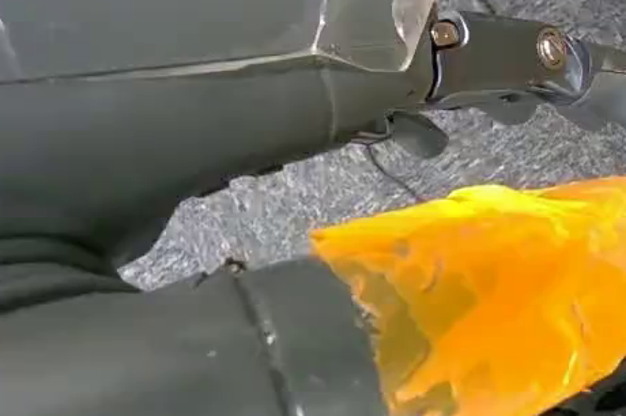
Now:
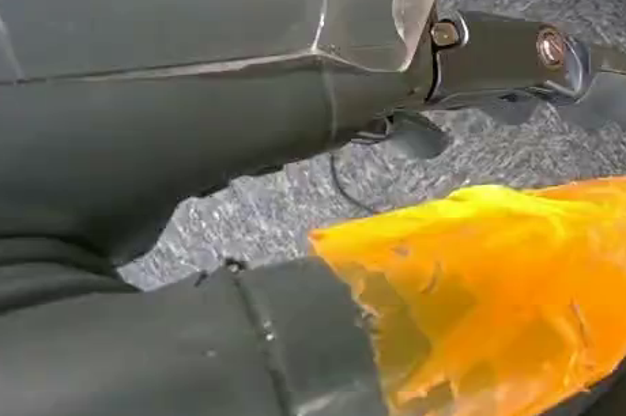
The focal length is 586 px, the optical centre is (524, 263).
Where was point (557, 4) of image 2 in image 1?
[619, 0]
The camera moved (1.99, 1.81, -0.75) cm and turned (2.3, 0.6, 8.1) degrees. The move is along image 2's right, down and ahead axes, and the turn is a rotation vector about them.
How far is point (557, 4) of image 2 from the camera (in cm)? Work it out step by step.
In image 1: (619, 0)
Lens distortion: small
Without the rotation = (619, 0) rotated by (-2.3, -0.6, -8.1) degrees = (576, 18)
Shift in x = 576 - 557 = 19 px
Pixels from centre = 576 - 524 = 52 px
Depth = (focal length * move right - pixels from centre * move ahead) / shift = (586 * 1.99 - 52 * (-0.75)) / 19 = (1166.14 - (-39)) / 19 = 1205.14 / 19 = 63.4 cm
